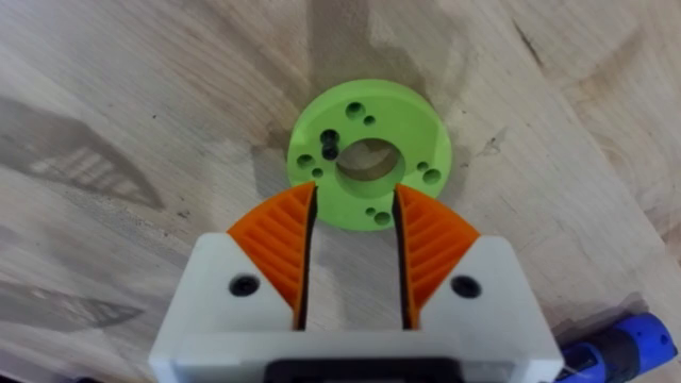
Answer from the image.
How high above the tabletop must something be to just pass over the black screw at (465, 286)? 5.4 in
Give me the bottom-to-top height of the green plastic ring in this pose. 0.8 in
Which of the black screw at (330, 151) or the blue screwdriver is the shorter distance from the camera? the black screw
